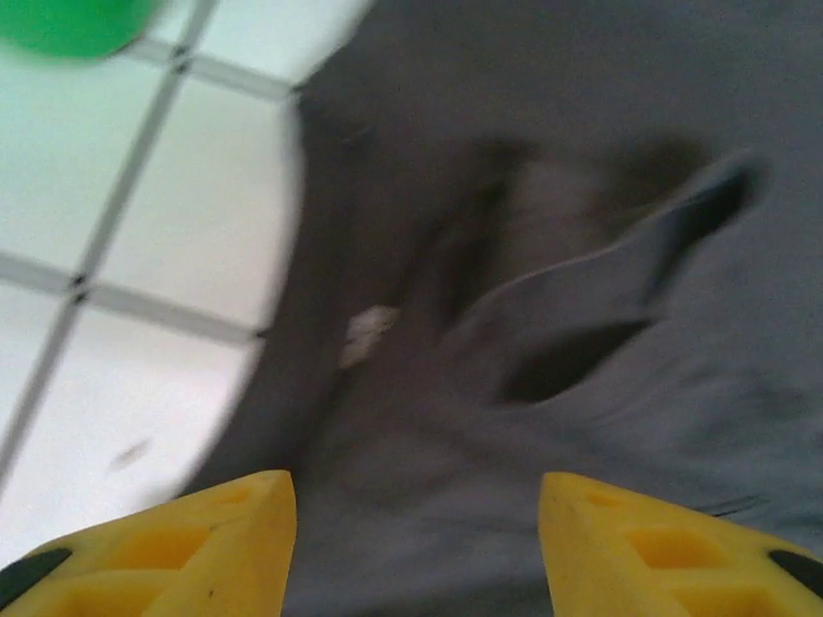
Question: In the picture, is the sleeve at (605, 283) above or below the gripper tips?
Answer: In the picture, the sleeve at (605, 283) is above the gripper tips.

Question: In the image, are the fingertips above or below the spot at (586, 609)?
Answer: The fingertips appear above the spot at (586, 609) in the image.

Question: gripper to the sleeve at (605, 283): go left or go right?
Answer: My answer: right.

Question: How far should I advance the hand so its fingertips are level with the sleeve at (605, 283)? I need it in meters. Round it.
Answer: Looks like 0.12 m.

